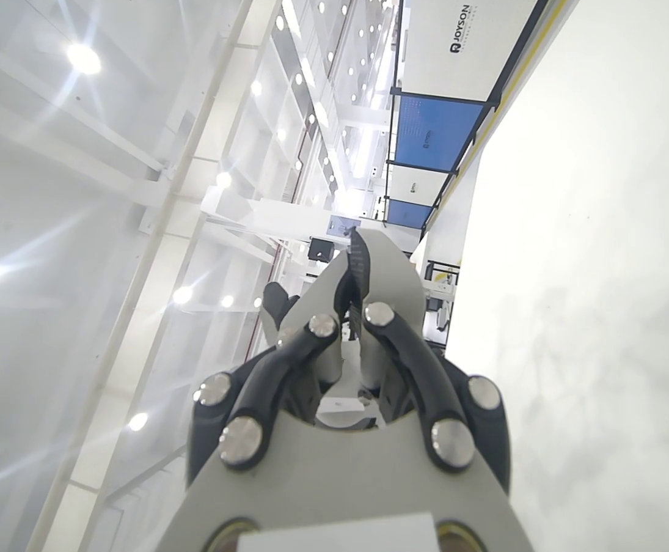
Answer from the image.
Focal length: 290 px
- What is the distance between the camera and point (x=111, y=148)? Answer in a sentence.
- Seen from the camera, point (x=111, y=148) lies at a depth of 5.27 m.
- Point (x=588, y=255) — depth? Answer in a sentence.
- From the viewpoint of this photo, point (x=588, y=255) is 0.22 m away.
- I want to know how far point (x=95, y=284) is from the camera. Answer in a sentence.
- Point (x=95, y=284) has a depth from the camera of 5.65 m.
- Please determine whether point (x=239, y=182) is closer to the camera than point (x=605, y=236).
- no
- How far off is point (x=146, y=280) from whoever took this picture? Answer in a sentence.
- Seen from the camera, point (x=146, y=280) lies at a depth of 6.04 m.
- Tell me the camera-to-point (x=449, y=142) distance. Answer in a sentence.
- The z-distance from the camera to point (x=449, y=142) is 3.08 m.
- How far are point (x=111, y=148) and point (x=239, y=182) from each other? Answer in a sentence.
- Between point (x=111, y=148) and point (x=239, y=182), the distance is 2.51 m.
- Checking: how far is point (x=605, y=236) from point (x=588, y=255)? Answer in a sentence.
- The actual distance between point (x=605, y=236) and point (x=588, y=255) is close to 0.02 m.
